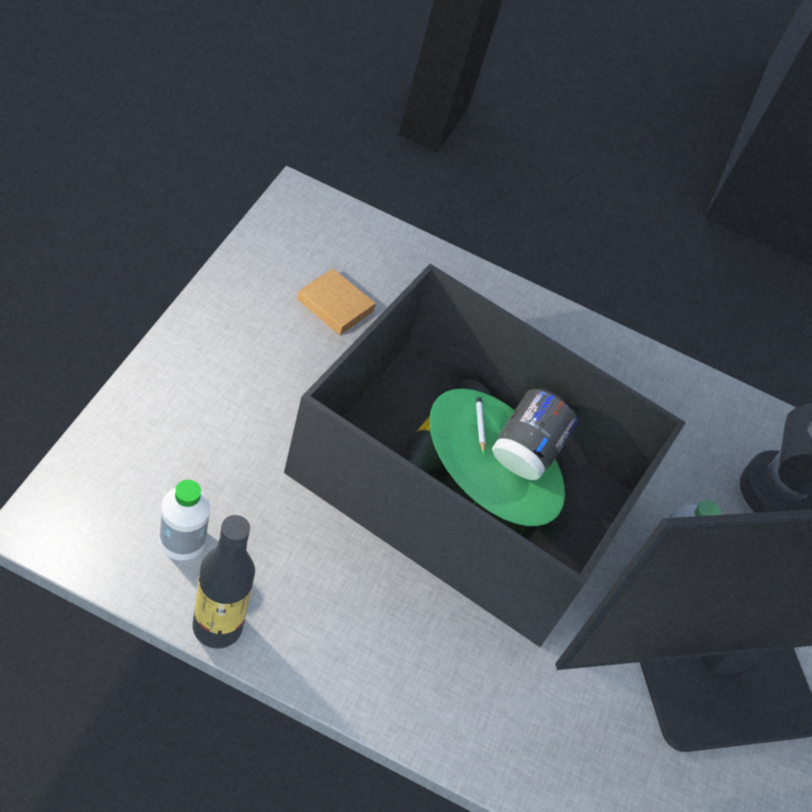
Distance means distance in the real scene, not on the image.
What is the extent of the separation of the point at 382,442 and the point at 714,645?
20.09 inches

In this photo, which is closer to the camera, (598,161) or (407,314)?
(407,314)

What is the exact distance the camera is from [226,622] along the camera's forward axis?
1.323 m

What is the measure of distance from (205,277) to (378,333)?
0.331 metres

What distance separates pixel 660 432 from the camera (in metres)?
1.537

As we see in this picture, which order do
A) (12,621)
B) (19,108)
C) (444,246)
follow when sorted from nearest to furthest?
(444,246), (12,621), (19,108)

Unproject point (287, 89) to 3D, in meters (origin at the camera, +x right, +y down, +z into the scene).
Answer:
(-0.319, -0.854, 3.160)

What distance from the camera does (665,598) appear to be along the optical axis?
1224 mm

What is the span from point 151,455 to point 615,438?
0.620 meters

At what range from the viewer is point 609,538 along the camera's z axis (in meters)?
1.378

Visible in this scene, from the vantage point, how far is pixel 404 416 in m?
1.633

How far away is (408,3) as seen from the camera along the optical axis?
3.510 metres

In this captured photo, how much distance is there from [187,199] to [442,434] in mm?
1542

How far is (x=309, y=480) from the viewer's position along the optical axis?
1516 millimetres

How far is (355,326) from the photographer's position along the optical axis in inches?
67.58

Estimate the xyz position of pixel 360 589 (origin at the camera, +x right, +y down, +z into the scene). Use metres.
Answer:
(-0.057, 0.229, 1.462)

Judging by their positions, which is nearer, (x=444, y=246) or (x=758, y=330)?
(x=444, y=246)

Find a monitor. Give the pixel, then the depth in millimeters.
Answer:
[719, 611], 1284 millimeters

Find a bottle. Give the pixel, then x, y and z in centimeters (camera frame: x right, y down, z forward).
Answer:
(224, 586), at (-19.6, 19.5, 126.1)
